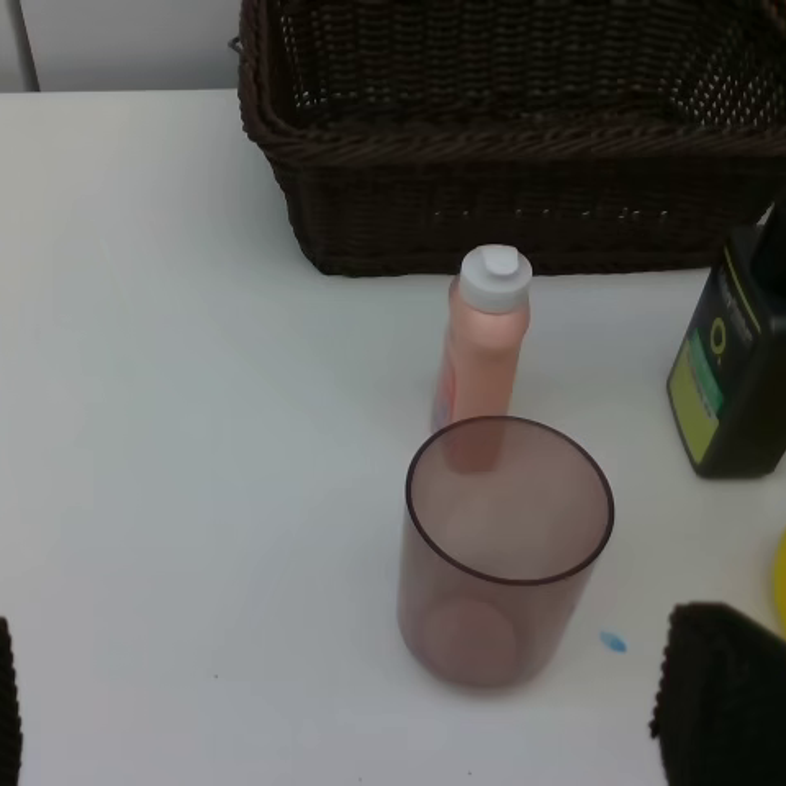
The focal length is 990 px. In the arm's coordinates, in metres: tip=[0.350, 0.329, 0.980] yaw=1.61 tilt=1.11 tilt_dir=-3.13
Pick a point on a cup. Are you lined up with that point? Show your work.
Cup: pixel (508, 547)
Where the gripper would land, going straight down: below the image
Error right in the image ≈ 0.085 m
Error up in the image ≈ 0.145 m
Image right, in the arm's axes = (cos(yaw), sin(yaw)) = (cos(1.61), sin(1.61)) = (-0.039, 0.999)
Image up, in the arm's axes = (-sin(yaw), cos(yaw)) = (-0.999, -0.039)
Move = error right × image right + error up × image up = 0.085 × (-0.039, 0.999) + 0.145 × (-0.999, -0.039) = (-0.148, 0.079) m
New position = tip + move = (0.350, 0.329) + (-0.148, 0.079) = (0.202, 0.408) m
Length of the move = √((-0.148)² + 0.079²) = 0.168 m
Lined up (within 0.02 m)? 0.168 ≥ 0.02, so no
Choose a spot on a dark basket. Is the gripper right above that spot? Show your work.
Dark basket: pixel (516, 148)
Where the gripper would land, going straight down: below the image
Error right in the image ≈ 0.105 m
Error up in the image ≈ 0.339 m
Image right, in the arm's axes = (cos(yaw), sin(yaw)) = (cos(1.61), sin(1.61)) = (-0.039, 0.999)
Image up, in the arm's axes = (-sin(yaw), cos(yaw)) = (-0.999, -0.039)
Move = error right × image right + error up × image up = 0.105 × (-0.039, 0.999) + 0.339 × (-0.999, -0.039) = (-0.343, 0.092) m
New position = tip + move = (0.350, 0.329) + (-0.343, 0.092) = (0.007, 0.421) m
Length of the move = √((-0.343)² + 0.092²) = 0.355 m
Lined up (within 0.02 m)? 0.355 ≥ 0.02, so no
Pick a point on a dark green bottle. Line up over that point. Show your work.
Dark green bottle: pixel (752, 370)
Where the gripper would land, going straight down: below the image
Error right in the image ≈ 0.185 m
Error up in the image ≈ 0.211 m
Image right, in the arm's axes = (cos(yaw), sin(yaw)) = (cos(1.61), sin(1.61)) = (-0.039, 0.999)
Image up, in the arm's axes = (-sin(yaw), cos(yaw)) = (-0.999, -0.039)
Move = error right × image right + error up × image up = 0.185 × (-0.039, 0.999) + 0.211 × (-0.999, -0.039) = (-0.218, 0.177) m
New position = tip + move = (0.350, 0.329) + (-0.218, 0.177) = (0.132, 0.506) m
Length of the move = √((-0.218)² + 0.177²) = 0.281 m
Lined up already (within 0.02 m)? 0.281 ≥ 0.02, so no
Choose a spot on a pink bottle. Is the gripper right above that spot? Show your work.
Pink bottle: pixel (488, 349)
Where the gripper would land, going straight down: below the image
Error right in the image ≈ 0.080 m
Error up in the image ≈ 0.216 m
Image right, in the arm's axes = (cos(yaw), sin(yaw)) = (cos(1.61), sin(1.61)) = (-0.039, 0.999)
Image up, in the arm's axes = (-sin(yaw), cos(yaw)) = (-0.999, -0.039)
Move = error right × image right + error up × image up = 0.080 × (-0.039, 0.999) + 0.216 × (-0.999, -0.039) = (-0.219, 0.071) m
New position = tip + move = (0.350, 0.329) + (-0.219, 0.071) = (0.131, 0.400) m
Length of the move = √((-0.219)² + 0.071²) = 0.230 m
Lined up (within 0.02 m)? 0.230 ≥ 0.02, so no
